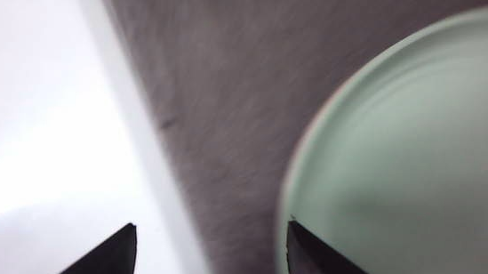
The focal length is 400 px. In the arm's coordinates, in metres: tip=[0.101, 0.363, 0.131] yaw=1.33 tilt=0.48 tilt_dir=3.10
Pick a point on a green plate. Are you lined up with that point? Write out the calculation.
Green plate: pixel (399, 195)
Spot straight below the gripper: (229, 211)
Error right in the image ≈ 0.090 m
Error up in the image ≈ 0.011 m
Image right, in the arm's axes = (cos(yaw), sin(yaw)) = (cos(1.33), sin(1.33)) = (0.238, 0.971)
Image up, in the arm's axes = (-sin(yaw), cos(yaw)) = (-0.971, 0.238)
Move = error right × image right + error up × image up = 0.090 × (0.238, 0.971) + 0.011 × (-0.971, 0.238) = (0.011, 0.090) m
New position = tip + move = (0.101, 0.363) + (0.011, 0.090) = (0.112, 0.453) m
Distance to move = √(0.011² + 0.090²) = 0.091 m
Lined up (within 0.02 m)? 0.091 ≥ 0.02, so no
